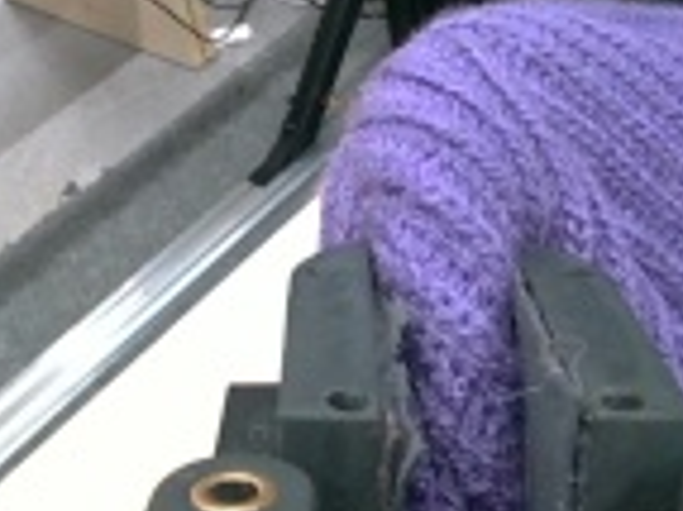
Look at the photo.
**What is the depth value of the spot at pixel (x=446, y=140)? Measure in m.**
Approximately 0.117 metres.

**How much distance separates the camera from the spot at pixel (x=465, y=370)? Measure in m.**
The depth is 0.094 metres.

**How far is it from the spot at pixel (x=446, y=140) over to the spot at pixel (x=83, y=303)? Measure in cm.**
approx 128.0 centimetres

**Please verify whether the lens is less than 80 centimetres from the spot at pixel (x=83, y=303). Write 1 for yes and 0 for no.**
0

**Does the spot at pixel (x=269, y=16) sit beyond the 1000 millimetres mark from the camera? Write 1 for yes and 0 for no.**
1

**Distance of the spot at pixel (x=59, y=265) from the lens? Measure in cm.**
140.4 centimetres from the camera.

